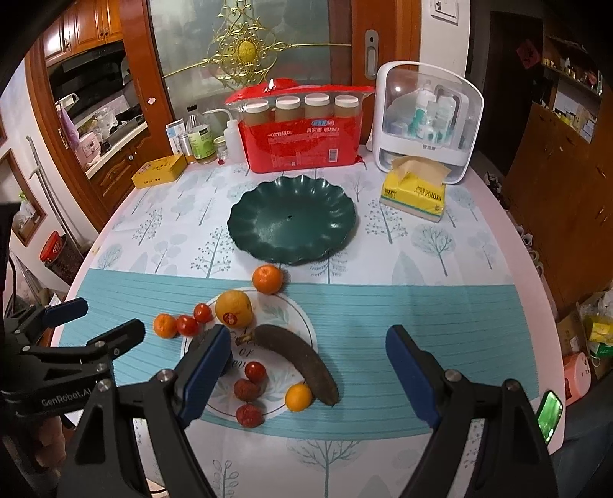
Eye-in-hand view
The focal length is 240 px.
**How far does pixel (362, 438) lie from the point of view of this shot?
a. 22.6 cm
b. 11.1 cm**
a. 22.6 cm

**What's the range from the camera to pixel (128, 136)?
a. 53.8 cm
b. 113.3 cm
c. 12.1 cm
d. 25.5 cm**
b. 113.3 cm

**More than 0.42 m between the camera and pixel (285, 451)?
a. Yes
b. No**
b. No

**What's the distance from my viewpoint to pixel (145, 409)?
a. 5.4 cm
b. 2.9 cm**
a. 5.4 cm

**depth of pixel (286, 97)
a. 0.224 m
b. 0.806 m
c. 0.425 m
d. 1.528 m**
c. 0.425 m

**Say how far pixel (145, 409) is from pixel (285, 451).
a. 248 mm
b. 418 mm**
a. 248 mm

